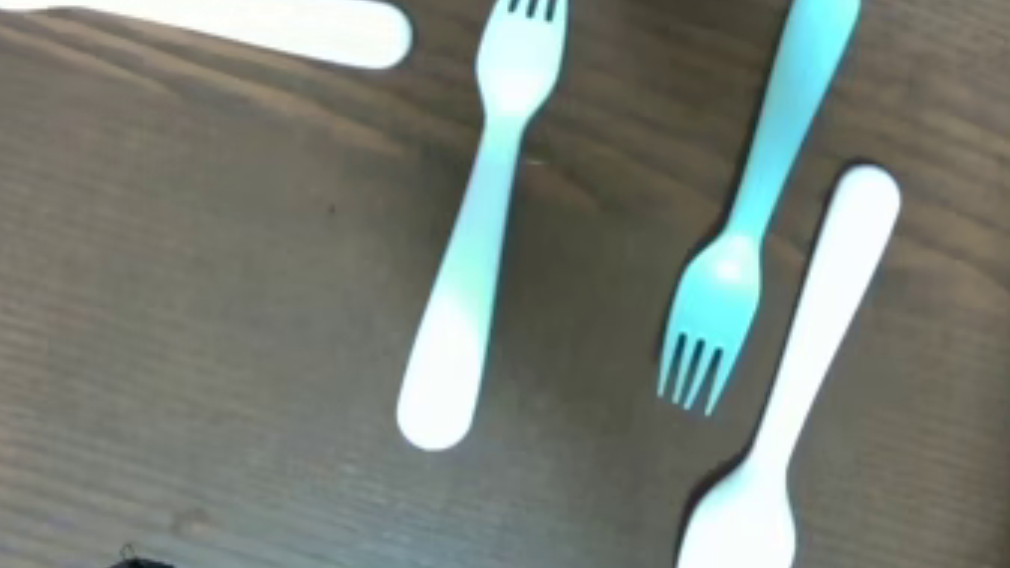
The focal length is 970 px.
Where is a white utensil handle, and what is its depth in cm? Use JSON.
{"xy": [865, 210], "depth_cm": 32.0}
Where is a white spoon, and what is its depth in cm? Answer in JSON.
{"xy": [736, 539], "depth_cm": 29.3}
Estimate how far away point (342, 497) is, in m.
0.286
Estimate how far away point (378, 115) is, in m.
0.309
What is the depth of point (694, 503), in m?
0.299
